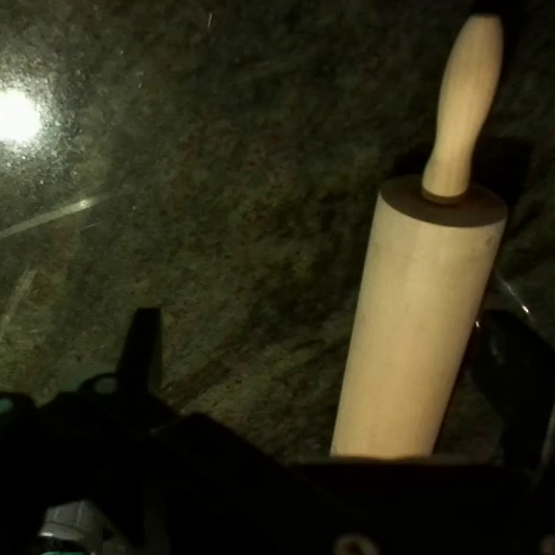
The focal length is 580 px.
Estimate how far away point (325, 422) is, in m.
0.437
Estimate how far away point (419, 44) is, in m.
0.289
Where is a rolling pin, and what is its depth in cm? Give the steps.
Pixel: (439, 215)
Endpoints: (372, 226), (496, 253)
Span in pixels = √((496 − 372)² + (253 − 226)²) = 127 px
Actual span ≈ 6.0 cm
Depth = focal length × actual span ÷ span in pixels = 580 × 6.0 ÷ 127 = 27.4 cm
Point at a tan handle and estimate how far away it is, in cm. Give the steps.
Pixel: (474, 60)
Endpoints: (438, 201), (487, 15)
Span in pixels = √((487 − 438)² + (201 − 15)²) = 192 px
Actual span ≈ 8.5 cm
Depth = focal length × actual span ÷ span in pixels = 580 × 8.5 ÷ 192 = 25.7 cm
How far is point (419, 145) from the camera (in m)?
0.317
